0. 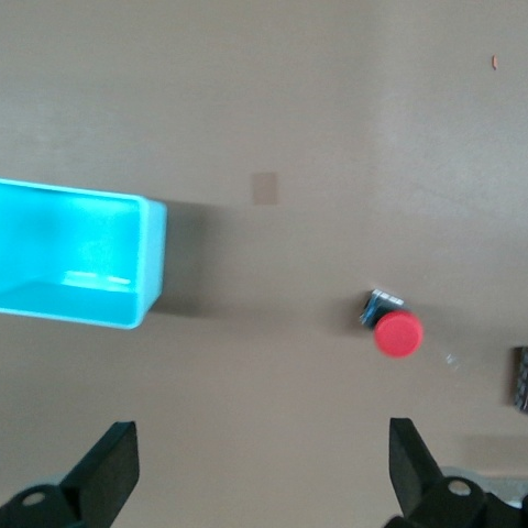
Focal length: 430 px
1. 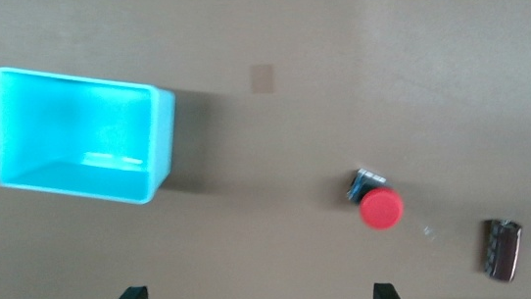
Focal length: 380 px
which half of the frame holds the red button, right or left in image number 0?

right

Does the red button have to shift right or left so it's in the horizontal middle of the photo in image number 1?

left

